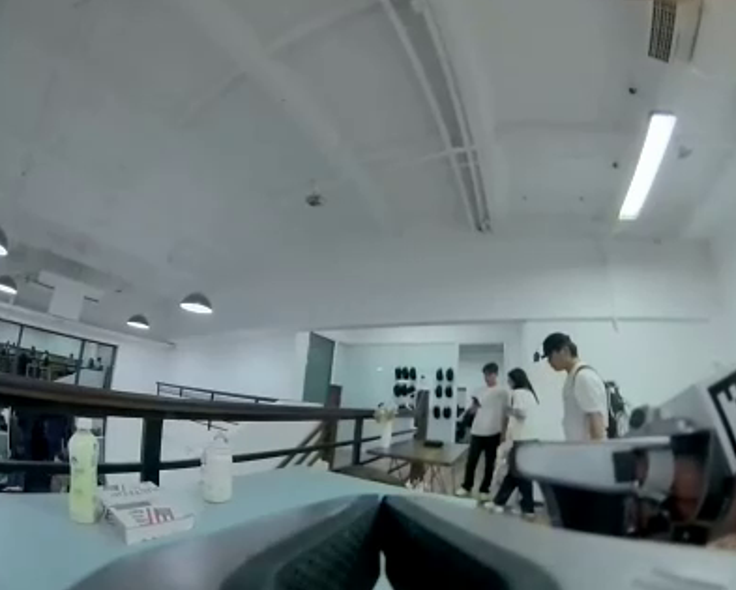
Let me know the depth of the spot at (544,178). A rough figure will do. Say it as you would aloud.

Two hundred eighty-nine centimetres.

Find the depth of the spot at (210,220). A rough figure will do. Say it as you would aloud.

Three hundred ninety-three centimetres.

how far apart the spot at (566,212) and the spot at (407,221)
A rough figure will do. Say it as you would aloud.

Two hundred sixteen centimetres.

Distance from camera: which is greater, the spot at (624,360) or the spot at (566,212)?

The spot at (566,212).

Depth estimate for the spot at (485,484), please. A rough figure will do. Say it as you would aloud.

Two hundred ninety-five centimetres.

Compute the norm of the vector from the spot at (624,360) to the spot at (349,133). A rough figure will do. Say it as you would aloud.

Three hundred ninety-eight centimetres.

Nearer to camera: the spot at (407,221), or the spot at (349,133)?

The spot at (349,133).

